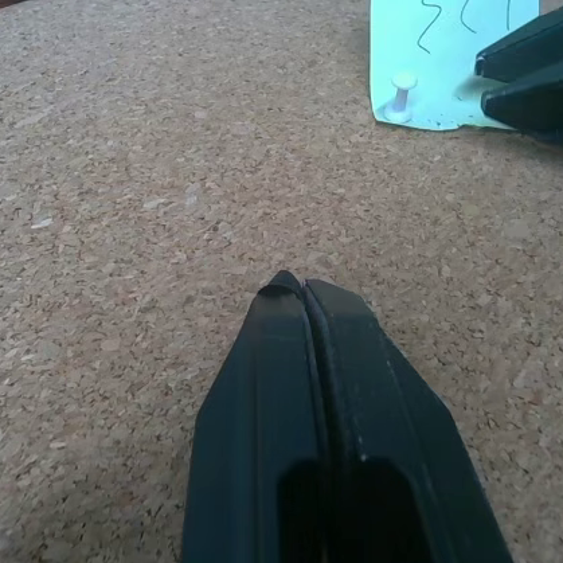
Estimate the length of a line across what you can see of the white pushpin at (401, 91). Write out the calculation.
Actual size ≈ 1.3 cm
Opposite edges: (396, 122), (405, 72)
Size in the image = √((405 - 396)² + (122 - 72)²) = 51 px
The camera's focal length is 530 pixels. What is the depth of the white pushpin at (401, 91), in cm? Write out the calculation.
Depth = focal length × actual size / size in the image = 530 × 1.3 / 51 = 13.5 cm
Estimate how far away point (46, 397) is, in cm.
9.1
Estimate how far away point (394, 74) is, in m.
0.155
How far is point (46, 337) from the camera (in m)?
0.098
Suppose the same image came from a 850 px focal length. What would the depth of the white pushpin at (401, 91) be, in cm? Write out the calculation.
Depth = focal length × actual size / size in the image = 850 × 1.3 / 51 = 21.7 cm
